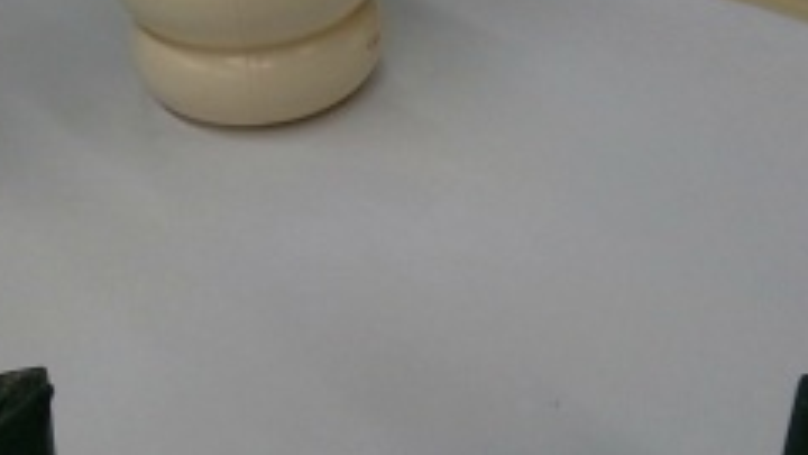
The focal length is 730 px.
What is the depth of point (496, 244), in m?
0.24
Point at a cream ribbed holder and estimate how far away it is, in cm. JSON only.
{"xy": [254, 8], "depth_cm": 24.4}
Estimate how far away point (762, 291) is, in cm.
21.7
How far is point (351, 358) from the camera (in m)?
0.21
